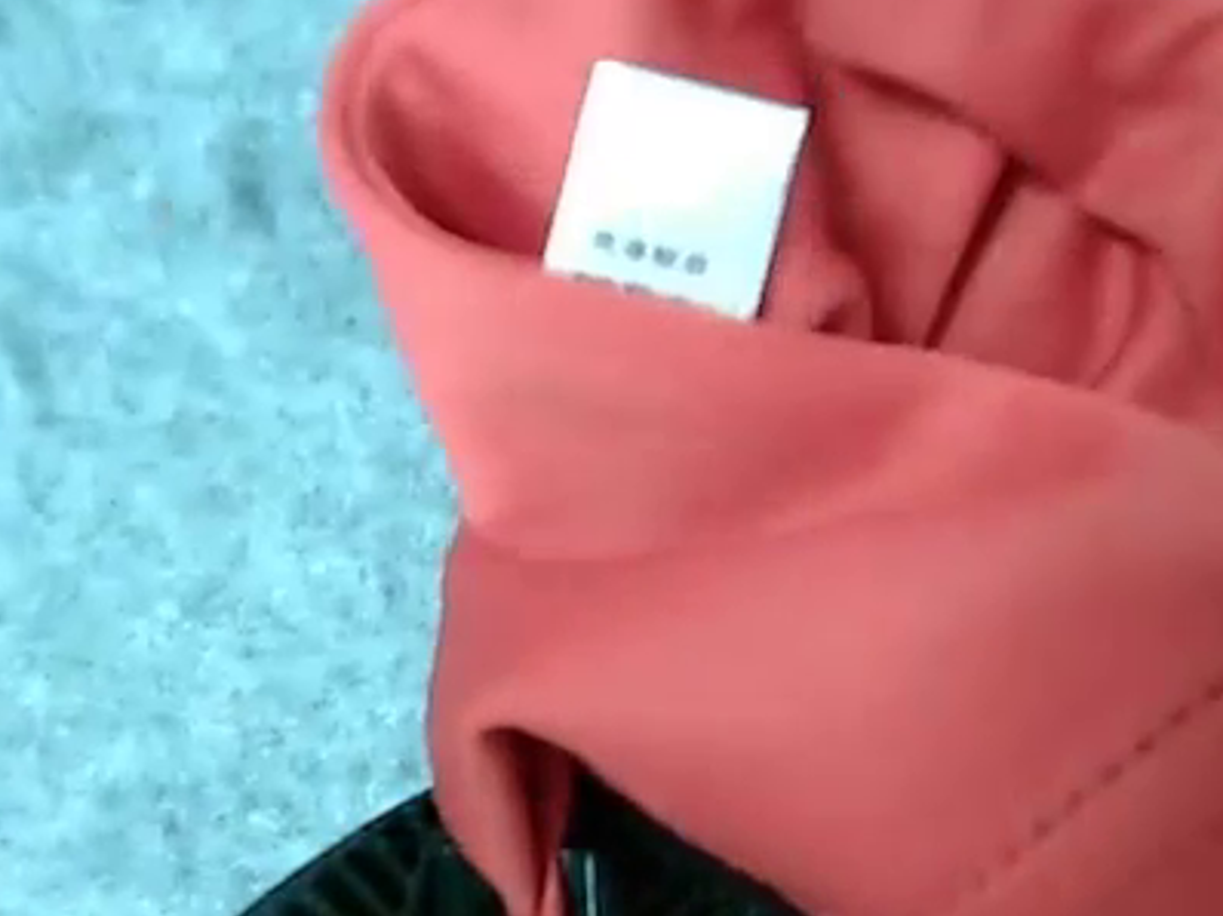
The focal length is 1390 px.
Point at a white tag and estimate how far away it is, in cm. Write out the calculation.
Location: (680, 185)
Edges: (568, 161), (785, 218)
Size in the image = sqrt((785 - 568)^2 + (218 - 161)^2) = 224 px
True size: about 1.7 cm
Distance from the camera = focal length * true size / size in the image = 1390 * 1.7 / 224 = 10.5 cm
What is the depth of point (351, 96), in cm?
11.1
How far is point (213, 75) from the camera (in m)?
0.12
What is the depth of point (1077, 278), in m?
0.11
